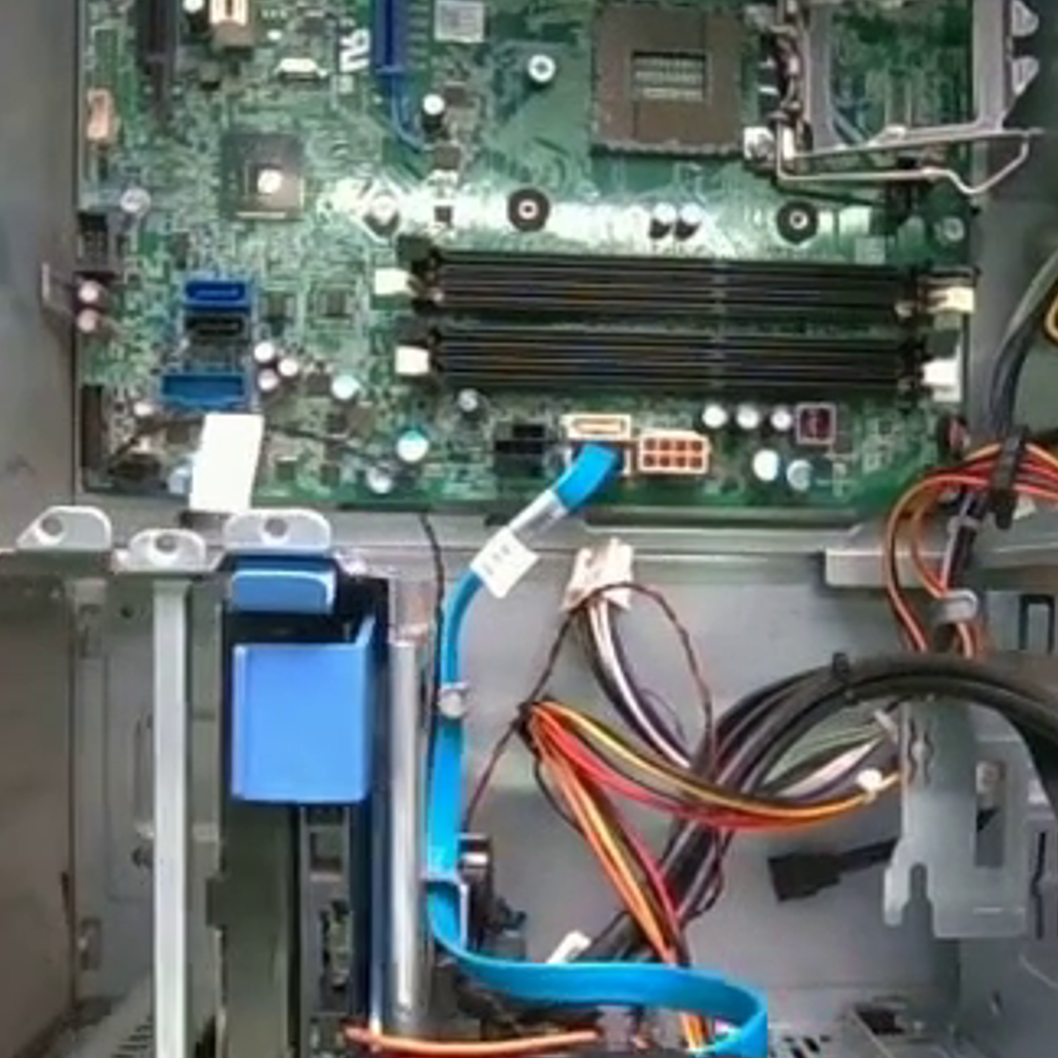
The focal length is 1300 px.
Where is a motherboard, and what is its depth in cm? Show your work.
Position in the image: (514, 138)
Endpoints: (83, 146), (951, 167)
Size in pixels = sqrt((951 - 83)^2 + (167 - 146)^2) = 868 px
True size: about 23.4 cm
Depth = focal length * true size / size in pixels = 1300 * 23.4 / 868 = 35.0 cm
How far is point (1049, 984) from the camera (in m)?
0.312
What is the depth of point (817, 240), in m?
0.361
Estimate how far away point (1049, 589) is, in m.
0.313
